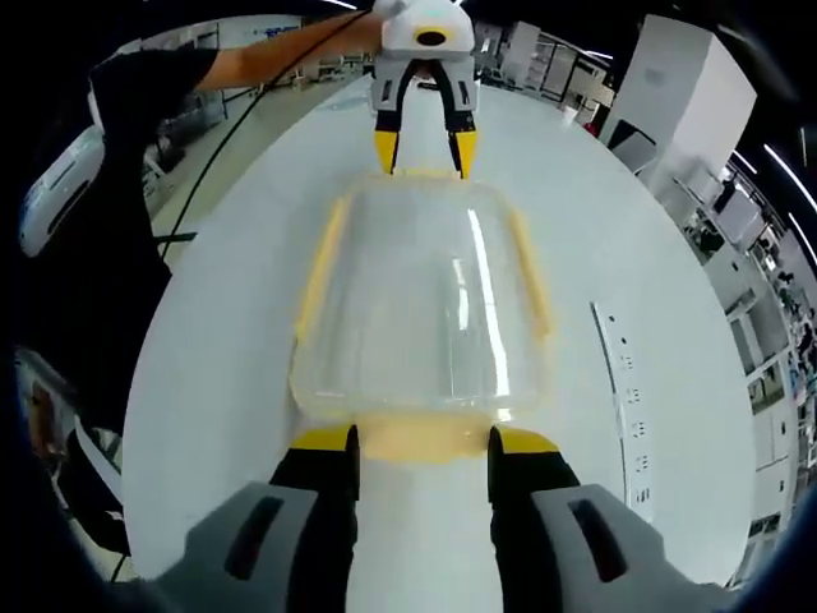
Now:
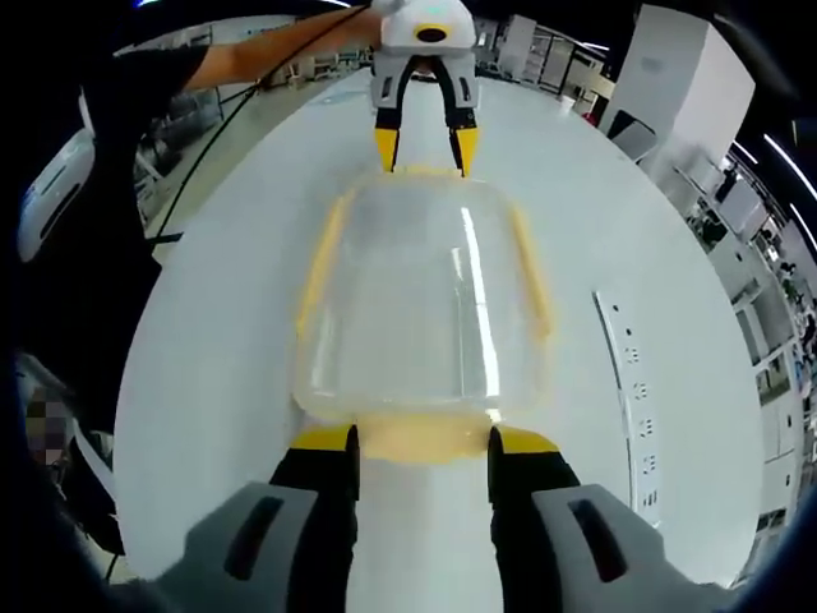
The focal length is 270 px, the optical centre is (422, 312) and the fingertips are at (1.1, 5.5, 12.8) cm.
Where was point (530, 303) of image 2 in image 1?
[529, 304]
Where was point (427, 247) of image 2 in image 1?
[425, 249]
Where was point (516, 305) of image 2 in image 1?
[516, 307]
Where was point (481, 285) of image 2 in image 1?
[489, 284]
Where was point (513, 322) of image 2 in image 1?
[513, 323]
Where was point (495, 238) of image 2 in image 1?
[495, 240]
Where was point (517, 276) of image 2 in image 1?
[517, 278]
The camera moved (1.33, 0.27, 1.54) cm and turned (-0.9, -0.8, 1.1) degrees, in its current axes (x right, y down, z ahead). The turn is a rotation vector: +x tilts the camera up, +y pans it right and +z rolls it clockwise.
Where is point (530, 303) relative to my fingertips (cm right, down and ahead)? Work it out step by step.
Match in image 1: (529, 304)
Lens distortion: small
Corrected for the turn = (529, 304) rotated by (0.9, 0.8, -1.1) degrees = (533, 298)
Shift in y = 298 − 303 = -5 px, too small to triangulate
Depth ≈ 24.5 cm
Right of the camera ≈ 10.3 cm
Down from the camera ≈ -0.9 cm
Offset = (right, down, depth) − fingertips = (10.3, -0.9, 24.5) − (1.1, 5.5, 12.8) = (9.2, -6.4, 11.7) cm
Between the fingers? no
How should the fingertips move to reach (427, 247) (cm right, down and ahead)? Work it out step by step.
Match in image 1: (425, 249)
Lens distortion: small
Corrected for the turn = (425, 249) rotated by (0.9, 0.8, -1.1) degrees = (428, 244)
Shift in y = 244 − 247 = -3 px, too small to triangulate
Depth ≈ 27.4 cm
Right of the camera ≈ 0.4 cm
Down from the camera ≈ -6.8 cm
Offset = (right, down, depth) − fingertips = (0.4, -6.8, 27.4) − (1.1, 5.5, 12.8) = (-0.7, -12.3, 14.6) cm
Between the fingers? no
